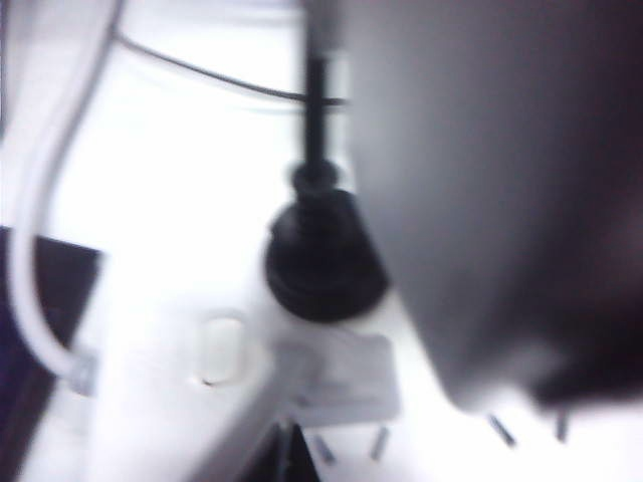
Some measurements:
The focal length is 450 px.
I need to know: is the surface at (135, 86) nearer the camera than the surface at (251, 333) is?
nope
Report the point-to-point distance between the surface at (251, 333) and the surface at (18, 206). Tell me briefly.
The 3D distance between the surface at (251, 333) and the surface at (18, 206) comes to 0.123m.
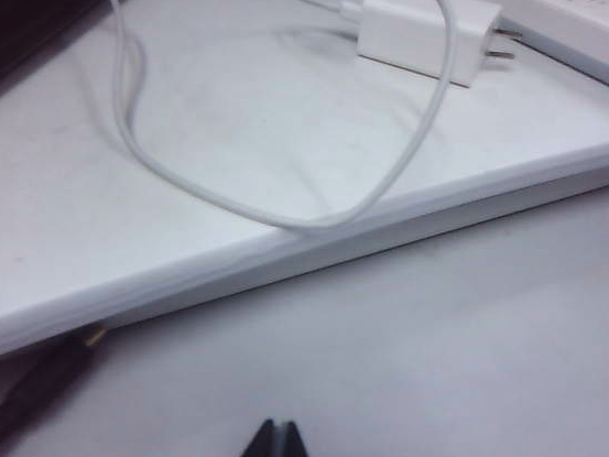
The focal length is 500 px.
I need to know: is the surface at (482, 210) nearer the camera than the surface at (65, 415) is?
nope
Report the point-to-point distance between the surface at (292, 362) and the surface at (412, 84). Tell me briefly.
The 3D distance between the surface at (292, 362) and the surface at (412, 84) comes to 0.152m.
